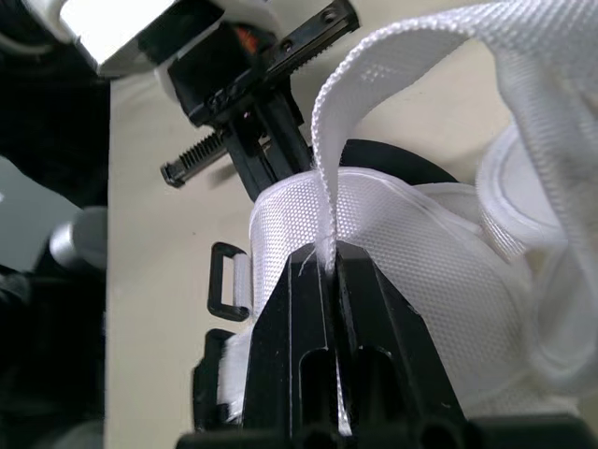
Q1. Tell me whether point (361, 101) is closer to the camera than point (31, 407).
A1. Yes

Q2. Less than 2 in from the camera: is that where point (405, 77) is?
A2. No

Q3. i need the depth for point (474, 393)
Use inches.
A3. 4 in

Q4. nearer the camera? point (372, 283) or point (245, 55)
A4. Point (372, 283)

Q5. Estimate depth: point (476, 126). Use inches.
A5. 7 in

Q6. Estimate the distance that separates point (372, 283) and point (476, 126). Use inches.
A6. 5 in

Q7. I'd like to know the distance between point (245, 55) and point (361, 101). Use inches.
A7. 3 in

